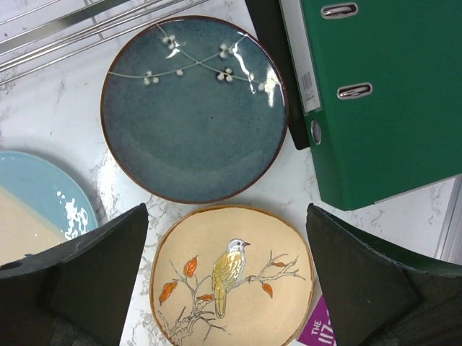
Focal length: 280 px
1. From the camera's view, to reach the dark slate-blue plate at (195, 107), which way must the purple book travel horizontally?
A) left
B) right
A
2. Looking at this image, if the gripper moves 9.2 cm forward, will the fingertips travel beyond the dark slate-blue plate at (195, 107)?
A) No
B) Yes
A
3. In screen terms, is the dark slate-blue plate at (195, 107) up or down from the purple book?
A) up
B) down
A
